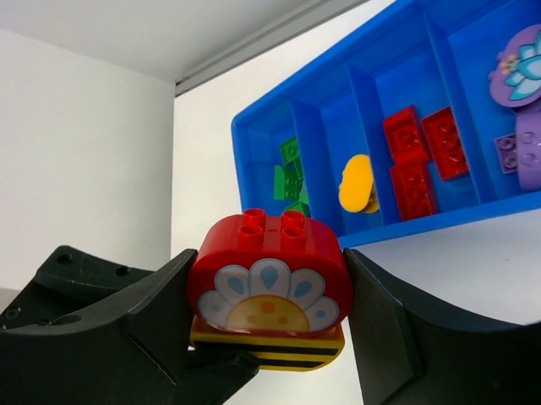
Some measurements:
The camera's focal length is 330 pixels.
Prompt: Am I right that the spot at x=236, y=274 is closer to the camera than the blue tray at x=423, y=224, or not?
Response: yes

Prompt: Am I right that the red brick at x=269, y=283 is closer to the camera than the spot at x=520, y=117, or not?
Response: yes

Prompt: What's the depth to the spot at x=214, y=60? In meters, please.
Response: 0.655

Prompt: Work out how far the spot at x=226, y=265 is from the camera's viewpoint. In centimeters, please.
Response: 11.5

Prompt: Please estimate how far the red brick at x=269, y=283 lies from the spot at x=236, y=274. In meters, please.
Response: 0.012

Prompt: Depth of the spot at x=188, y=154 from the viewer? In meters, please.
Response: 0.685

